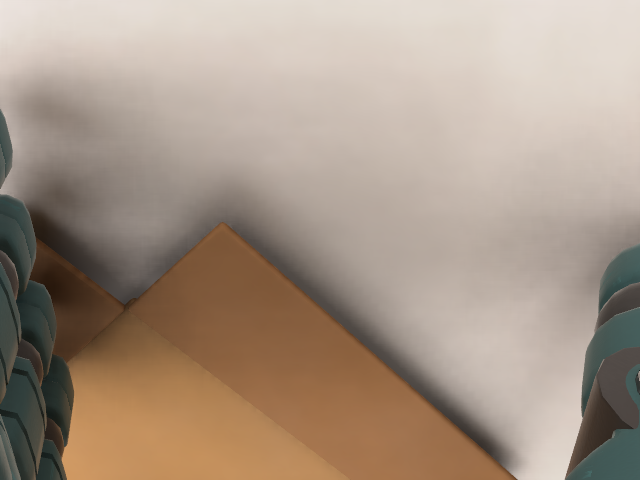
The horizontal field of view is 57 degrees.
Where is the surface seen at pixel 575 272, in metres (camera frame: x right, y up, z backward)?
(0.085, -0.011, -0.196)

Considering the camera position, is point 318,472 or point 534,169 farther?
point 318,472

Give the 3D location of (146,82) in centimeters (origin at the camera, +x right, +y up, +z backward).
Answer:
(-5.1, 4.6, -17.3)

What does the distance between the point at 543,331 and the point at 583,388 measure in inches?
3.12

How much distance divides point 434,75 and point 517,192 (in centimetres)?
4.6

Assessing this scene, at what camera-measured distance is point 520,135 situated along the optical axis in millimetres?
174

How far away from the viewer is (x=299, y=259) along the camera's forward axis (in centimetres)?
20.0

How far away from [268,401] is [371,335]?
45mm

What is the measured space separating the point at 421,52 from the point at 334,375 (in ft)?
0.369

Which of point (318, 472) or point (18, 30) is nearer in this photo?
point (18, 30)

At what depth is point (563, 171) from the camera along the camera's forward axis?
7.05 inches

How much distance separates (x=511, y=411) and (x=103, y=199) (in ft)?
0.558

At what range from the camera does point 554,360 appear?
0.705 ft

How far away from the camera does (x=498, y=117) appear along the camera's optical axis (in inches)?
6.77

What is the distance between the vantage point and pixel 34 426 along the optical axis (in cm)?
14.1

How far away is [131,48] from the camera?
169mm

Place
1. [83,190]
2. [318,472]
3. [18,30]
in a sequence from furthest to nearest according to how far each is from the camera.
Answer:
[318,472]
[83,190]
[18,30]

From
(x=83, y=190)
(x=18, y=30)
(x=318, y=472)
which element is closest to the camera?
(x=18, y=30)

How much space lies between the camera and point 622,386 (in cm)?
11.1

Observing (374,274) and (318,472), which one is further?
(318,472)

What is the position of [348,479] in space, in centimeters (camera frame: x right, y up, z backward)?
(1.2, -10.0, -24.5)

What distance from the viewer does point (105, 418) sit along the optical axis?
9.27 inches

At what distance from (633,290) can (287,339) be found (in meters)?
0.107
